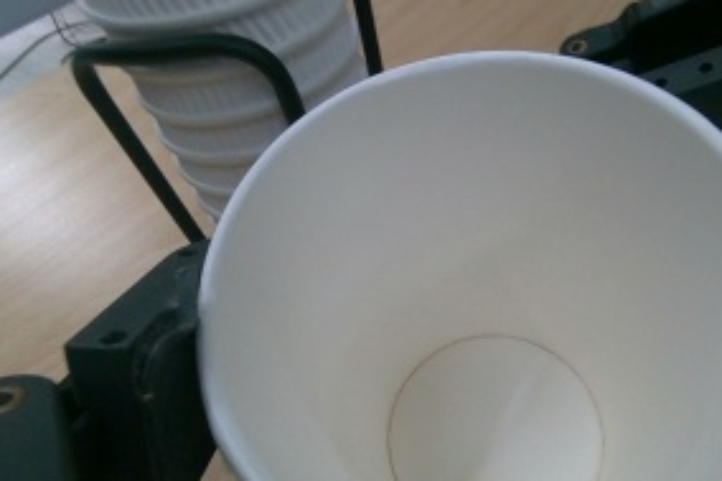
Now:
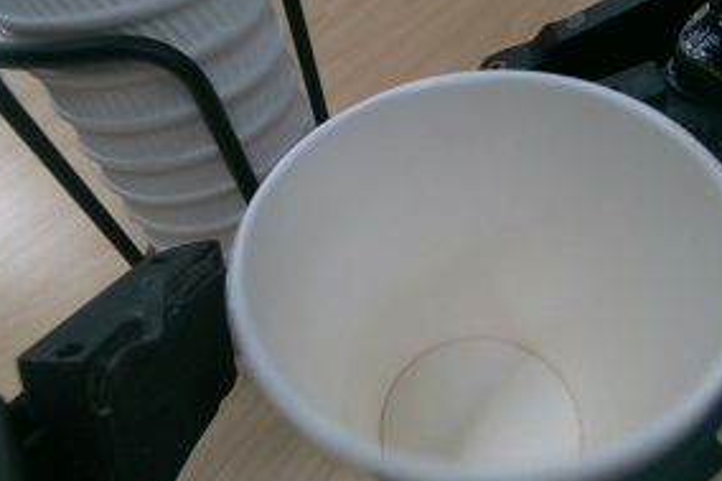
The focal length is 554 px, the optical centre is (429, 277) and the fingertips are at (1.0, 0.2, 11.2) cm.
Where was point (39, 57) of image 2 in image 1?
[135, 55]
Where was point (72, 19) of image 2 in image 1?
[169, 18]
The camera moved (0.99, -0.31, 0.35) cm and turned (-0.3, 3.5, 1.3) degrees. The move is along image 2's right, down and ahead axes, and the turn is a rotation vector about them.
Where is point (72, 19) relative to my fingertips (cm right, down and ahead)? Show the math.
Match in image 1: (169, 18)
Lens distortion: small
Corrected for the turn = (169, 18) rotated by (0.3, -3.5, -1.3) degrees = (120, 13)
Shift in x = 120 − 72 = 48 px
Pixels from centre = 120 − 429 = -309 px
Depth = (focal length × move right − pixels from centre × move ahead) ÷ shift = (554 × 0.99 − (-309) × 0.35) ÷ 48 = (548.46 − (-108.15)) ÷ 48 = 656.61 ÷ 48 = 13.7 cm
Right of the camera ≈ -9.0 cm
Down from the camera ≈ -6.5 cm
Offset = (right, down, depth) − fingertips = (-9.0, -6.5, 13.7) − (1.0, 0.2, 11.2) = (-10.0, -6.7, 2.5) cm
Between the fingers? no
